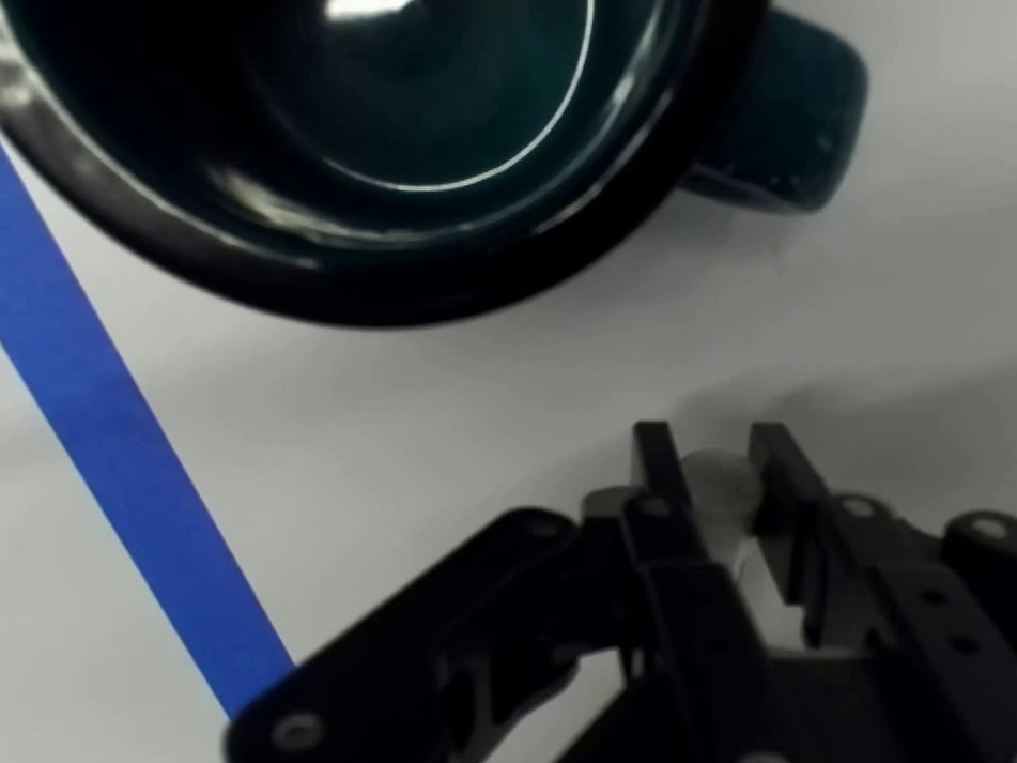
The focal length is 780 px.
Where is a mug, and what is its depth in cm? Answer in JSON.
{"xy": [371, 162], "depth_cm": 17.6}
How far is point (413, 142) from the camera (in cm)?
17.6
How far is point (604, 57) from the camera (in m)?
0.16
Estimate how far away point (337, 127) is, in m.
0.17
